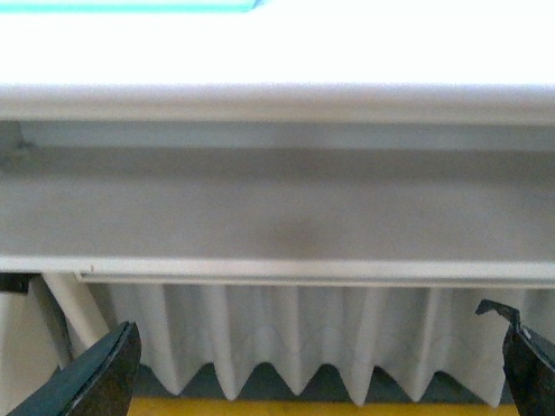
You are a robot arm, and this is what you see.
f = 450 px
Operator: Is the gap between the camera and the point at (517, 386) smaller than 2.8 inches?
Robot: no
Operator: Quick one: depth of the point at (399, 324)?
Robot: 32.4 inches
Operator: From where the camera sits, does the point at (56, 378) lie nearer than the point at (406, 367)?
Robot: yes
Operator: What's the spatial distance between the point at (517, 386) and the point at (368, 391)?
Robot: 32.4 inches
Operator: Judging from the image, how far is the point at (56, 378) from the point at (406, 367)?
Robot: 33.7 inches
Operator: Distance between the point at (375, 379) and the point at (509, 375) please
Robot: 32.4 inches
